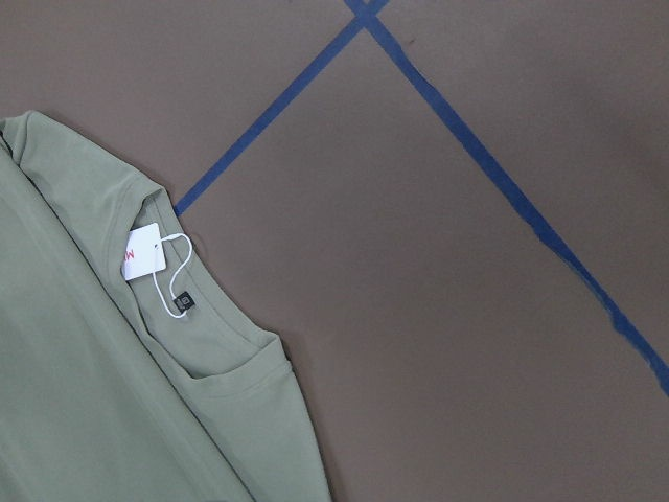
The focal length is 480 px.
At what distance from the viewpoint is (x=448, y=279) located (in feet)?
1.04

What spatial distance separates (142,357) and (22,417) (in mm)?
176

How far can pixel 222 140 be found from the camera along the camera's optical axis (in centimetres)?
38.2

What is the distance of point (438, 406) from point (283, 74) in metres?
0.26

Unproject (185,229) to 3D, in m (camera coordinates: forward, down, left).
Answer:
(0.398, -0.016, 0.124)

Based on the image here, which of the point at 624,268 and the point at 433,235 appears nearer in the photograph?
the point at 624,268

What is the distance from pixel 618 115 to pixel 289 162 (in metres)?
0.21

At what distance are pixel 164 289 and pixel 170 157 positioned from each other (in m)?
0.11

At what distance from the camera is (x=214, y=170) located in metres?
0.39

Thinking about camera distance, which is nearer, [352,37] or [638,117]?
[638,117]

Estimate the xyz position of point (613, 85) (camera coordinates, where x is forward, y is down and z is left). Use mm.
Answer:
(278, -95, -160)

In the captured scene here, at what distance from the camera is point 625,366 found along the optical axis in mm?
280

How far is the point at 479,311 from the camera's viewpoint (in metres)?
0.31

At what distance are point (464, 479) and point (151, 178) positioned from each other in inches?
13.17

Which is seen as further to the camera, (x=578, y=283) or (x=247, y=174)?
(x=247, y=174)

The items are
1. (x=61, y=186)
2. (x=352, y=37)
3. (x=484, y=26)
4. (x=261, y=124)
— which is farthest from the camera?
(x=61, y=186)

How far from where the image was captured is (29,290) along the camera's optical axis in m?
0.47

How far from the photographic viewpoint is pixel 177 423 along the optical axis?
0.41 meters

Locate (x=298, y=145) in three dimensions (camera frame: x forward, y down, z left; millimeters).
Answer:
(357, -76, 28)

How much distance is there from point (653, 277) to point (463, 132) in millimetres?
139

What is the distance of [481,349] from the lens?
0.31 metres

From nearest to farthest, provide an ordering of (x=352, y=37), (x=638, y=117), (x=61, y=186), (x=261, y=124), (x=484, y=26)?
(x=638, y=117) → (x=484, y=26) → (x=352, y=37) → (x=261, y=124) → (x=61, y=186)

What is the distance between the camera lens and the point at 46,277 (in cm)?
46.2
